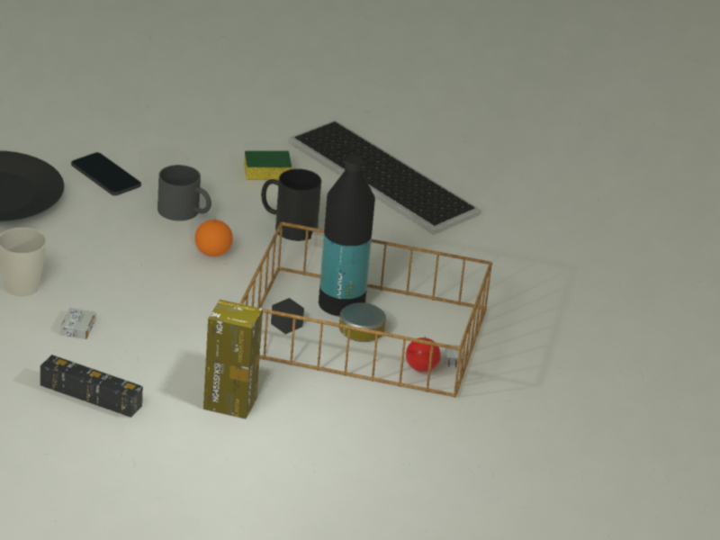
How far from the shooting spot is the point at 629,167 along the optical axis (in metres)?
5.21

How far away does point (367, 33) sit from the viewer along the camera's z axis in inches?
221.28

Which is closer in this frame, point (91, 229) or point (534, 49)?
point (91, 229)

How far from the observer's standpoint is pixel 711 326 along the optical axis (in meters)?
4.74

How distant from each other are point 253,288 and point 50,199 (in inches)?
21.63

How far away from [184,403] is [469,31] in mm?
1577

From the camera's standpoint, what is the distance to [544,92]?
214.81 inches

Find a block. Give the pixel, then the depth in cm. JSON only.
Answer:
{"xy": [287, 321], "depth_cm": 459.5}

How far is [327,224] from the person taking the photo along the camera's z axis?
4.59 metres

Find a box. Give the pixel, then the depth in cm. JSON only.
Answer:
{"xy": [77, 323], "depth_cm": 455.2}

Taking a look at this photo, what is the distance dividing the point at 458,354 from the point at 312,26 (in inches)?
55.42

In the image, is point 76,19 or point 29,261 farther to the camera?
point 76,19

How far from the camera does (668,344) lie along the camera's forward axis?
467.8 cm

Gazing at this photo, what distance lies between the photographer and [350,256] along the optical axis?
459.9 cm

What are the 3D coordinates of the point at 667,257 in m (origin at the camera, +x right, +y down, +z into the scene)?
(0.599, -0.024, 4.930)

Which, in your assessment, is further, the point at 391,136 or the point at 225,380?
the point at 391,136

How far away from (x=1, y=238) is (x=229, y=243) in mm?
440

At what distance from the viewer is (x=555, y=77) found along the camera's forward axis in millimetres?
5515

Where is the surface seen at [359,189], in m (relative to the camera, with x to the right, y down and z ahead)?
(-0.001, -0.145, 4.545)
